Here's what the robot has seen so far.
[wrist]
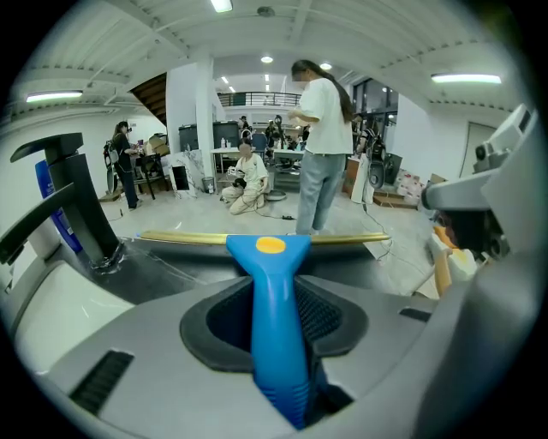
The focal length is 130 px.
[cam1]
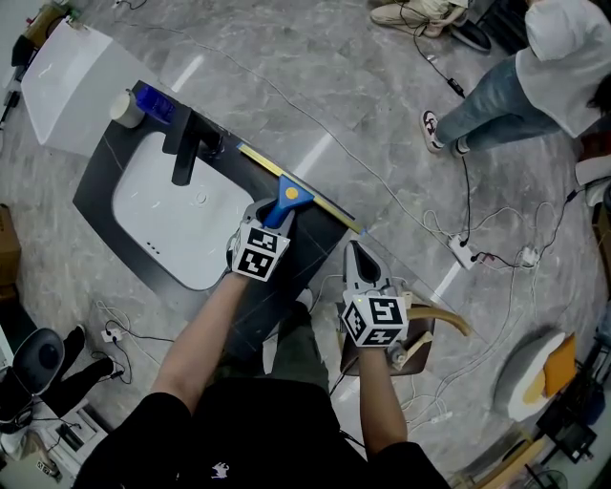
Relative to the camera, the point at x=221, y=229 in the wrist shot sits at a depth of 1.40 m.
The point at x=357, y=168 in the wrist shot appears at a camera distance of 2.07 m.
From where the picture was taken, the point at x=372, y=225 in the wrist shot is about 1.56 m away.
